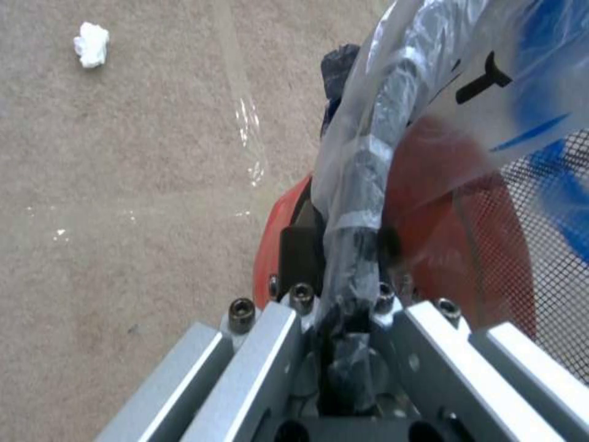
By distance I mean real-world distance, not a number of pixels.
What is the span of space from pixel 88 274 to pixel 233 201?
0.730ft

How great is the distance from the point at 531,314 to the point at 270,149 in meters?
0.470

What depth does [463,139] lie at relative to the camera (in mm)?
178

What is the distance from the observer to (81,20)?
0.515 meters

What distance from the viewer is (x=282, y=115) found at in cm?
63.4

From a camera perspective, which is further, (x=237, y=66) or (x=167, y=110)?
(x=237, y=66)

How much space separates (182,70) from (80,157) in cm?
21.7

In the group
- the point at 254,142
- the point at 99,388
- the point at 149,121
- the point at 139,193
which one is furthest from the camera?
the point at 254,142

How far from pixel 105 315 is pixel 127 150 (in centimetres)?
19.5

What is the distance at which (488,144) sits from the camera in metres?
0.177

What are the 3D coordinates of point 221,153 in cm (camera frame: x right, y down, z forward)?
(-13.2, -8.8, 54.0)

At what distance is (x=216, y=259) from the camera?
18.62 inches

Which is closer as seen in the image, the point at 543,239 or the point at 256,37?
the point at 543,239

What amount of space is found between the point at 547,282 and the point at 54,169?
55.3 cm

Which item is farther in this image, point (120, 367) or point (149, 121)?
point (149, 121)

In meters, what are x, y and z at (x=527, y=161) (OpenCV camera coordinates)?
(0.139, -0.026, 0.179)

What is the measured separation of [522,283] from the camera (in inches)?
7.65

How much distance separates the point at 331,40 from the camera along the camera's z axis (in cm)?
80.2

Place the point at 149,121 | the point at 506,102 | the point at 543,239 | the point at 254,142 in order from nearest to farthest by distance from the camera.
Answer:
the point at 506,102
the point at 543,239
the point at 149,121
the point at 254,142

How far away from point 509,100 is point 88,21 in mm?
631

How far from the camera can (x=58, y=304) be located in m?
0.370

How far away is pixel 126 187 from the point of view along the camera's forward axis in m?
0.450

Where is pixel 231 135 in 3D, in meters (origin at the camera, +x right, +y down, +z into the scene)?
(-0.118, -0.116, 0.562)
